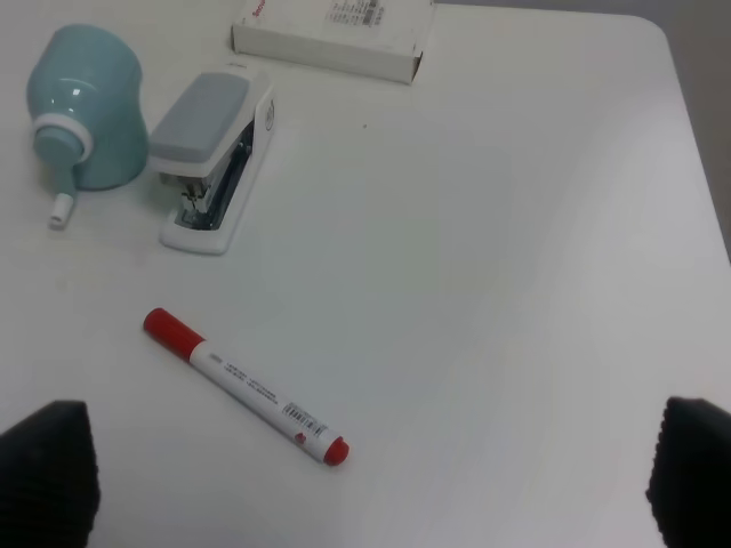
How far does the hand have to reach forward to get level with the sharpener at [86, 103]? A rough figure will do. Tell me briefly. 342 mm from the fingertips.
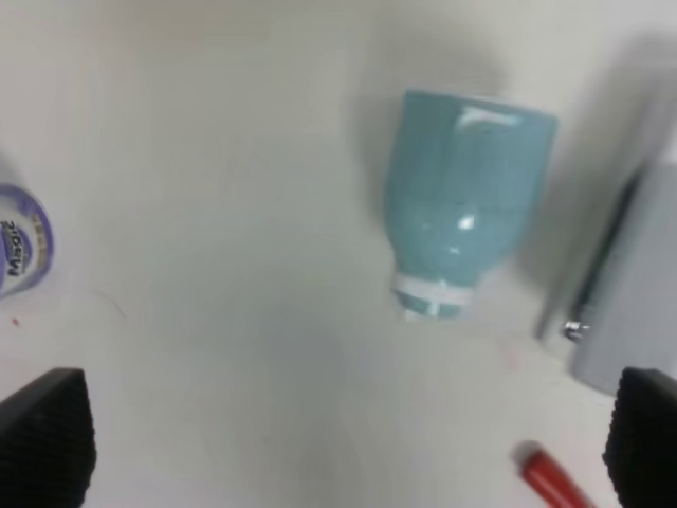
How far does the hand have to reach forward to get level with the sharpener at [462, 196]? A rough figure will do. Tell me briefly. 111 mm from the fingertips.
